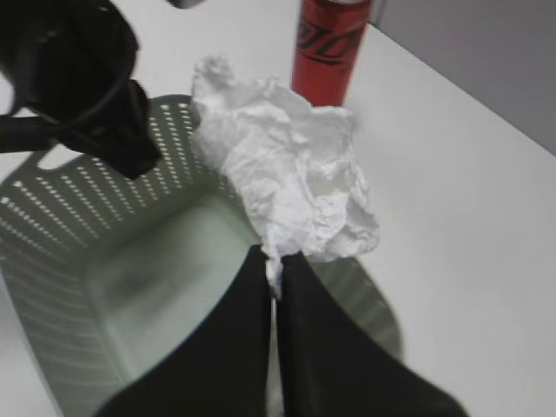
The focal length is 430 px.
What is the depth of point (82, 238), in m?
0.30
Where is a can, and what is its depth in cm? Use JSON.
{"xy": [335, 48], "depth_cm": 30.1}
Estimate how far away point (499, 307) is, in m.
0.34
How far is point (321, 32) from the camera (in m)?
0.29
